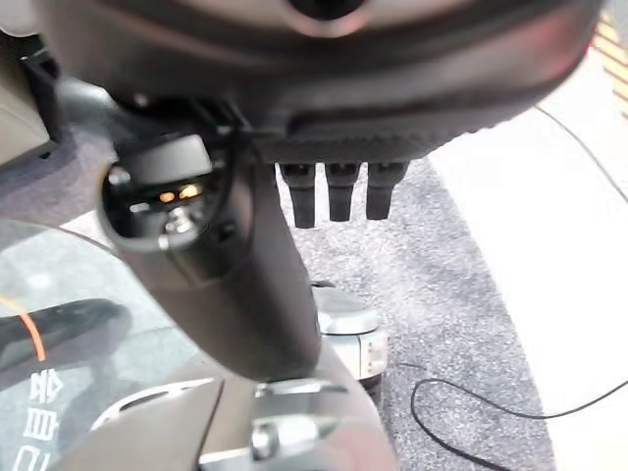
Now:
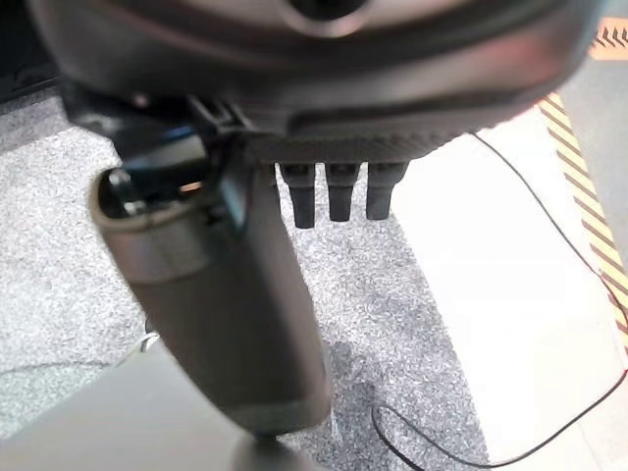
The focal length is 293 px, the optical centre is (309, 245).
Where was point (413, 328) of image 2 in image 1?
[468, 295]
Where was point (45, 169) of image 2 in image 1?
hidden
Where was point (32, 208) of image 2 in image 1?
hidden
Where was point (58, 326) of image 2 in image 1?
hidden
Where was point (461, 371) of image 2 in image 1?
[516, 333]
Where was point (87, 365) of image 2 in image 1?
hidden
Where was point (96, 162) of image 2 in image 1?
hidden
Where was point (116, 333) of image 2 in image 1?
hidden
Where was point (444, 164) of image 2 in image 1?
[498, 135]
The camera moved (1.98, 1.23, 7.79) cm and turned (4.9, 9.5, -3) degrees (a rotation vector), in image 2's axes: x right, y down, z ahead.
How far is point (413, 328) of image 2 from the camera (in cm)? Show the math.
Same point in image 1: (468, 295)
Lens distortion: small
Without the rotation = (468, 295) rotated by (-4.9, -9.5, 3) degrees = (409, 323)
Disparity in y = 323 − 328 = -5 px, too small to triangulate
Depth by eye ≈ 52.1 cm
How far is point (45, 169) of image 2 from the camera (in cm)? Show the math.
Same point in image 1: hidden, so can't triangulate
Depth by eye ≈ 49.8 cm
